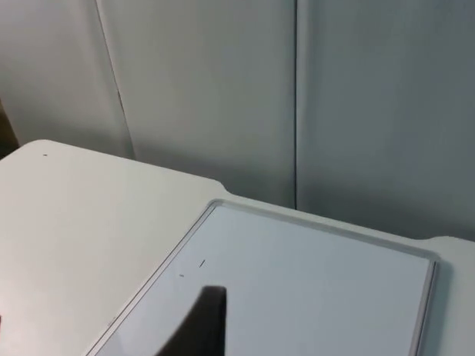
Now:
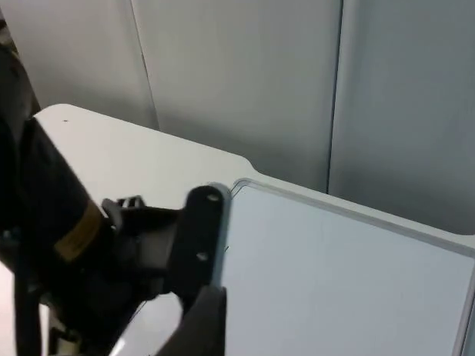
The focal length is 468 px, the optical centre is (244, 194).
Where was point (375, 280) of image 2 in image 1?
[339, 284]
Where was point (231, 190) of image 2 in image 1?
[204, 211]
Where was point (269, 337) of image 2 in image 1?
[244, 341]
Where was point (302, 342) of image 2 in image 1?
[275, 343]
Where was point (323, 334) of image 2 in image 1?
[294, 335]
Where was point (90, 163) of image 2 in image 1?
[69, 192]
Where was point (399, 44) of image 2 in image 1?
[347, 72]
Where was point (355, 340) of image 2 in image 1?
[322, 338]
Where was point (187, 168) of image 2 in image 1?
[163, 192]
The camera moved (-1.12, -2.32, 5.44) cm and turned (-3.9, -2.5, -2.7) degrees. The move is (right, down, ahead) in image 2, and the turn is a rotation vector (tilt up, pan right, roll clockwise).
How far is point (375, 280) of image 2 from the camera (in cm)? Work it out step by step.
Same point in image 1: (339, 284)
Lens distortion: small
Without the rotation = (339, 284) rotated by (3.9, 2.5, 2.7) degrees = (356, 257)
Parallax in y = 257 − 280 = -23 px
Pixels from centre = 257 − 194 = 63 px
Depth = (focal length × move down − pixels from centre × move ahead) / parallax = (468 × (-2.32) − 63 × 5.44) / (-23) = (-1085.76 − 342.72) / (-23) = -1428.48 / (-23) = 62.1 cm
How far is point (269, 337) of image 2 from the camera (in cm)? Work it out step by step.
Same point in image 1: (244, 341)
Lens distortion: small
Without the rotation = (244, 341) rotated by (3.9, 2.5, 2.7) degrees = (258, 307)
Parallax in y = 307 − 337 = -30 px
Pixels from centre = 307 − 194 = 113 px
Depth = (focal length × move down − pixels from centre × move ahead) / parallax = (468 × (-2.32) − 113 × 5.44) / (-30) = (-1085.76 − 614.72) / (-30) = -1700.48 / (-30) = 56.7 cm
